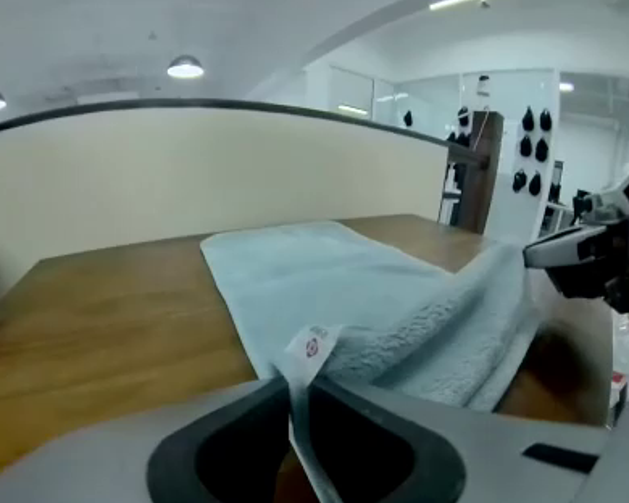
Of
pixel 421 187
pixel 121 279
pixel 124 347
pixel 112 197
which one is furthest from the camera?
pixel 421 187

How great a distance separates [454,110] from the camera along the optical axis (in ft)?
9.643

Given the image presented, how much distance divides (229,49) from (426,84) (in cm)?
325.8

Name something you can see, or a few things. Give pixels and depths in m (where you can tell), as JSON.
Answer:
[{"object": "white label", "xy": [307, 349]}, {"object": "towel", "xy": [387, 307], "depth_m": 0.257}]

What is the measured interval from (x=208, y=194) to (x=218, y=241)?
0.106 meters

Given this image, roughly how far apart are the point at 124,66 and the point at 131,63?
15.0 cm

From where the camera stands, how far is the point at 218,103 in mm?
419

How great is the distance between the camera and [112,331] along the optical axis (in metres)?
0.185

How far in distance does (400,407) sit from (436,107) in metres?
4.182

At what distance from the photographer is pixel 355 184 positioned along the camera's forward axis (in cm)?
64.6

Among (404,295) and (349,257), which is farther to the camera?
(349,257)

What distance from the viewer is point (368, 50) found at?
3182 millimetres

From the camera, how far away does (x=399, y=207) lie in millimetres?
767

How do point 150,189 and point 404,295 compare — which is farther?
point 150,189

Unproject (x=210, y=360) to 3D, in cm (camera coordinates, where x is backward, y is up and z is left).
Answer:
(-17.7, -8.9, 8.4)

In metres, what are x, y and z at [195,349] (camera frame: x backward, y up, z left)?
(-0.186, -0.084, 0.101)

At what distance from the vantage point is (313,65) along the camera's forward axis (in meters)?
2.895

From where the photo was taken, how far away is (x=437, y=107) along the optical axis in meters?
3.128
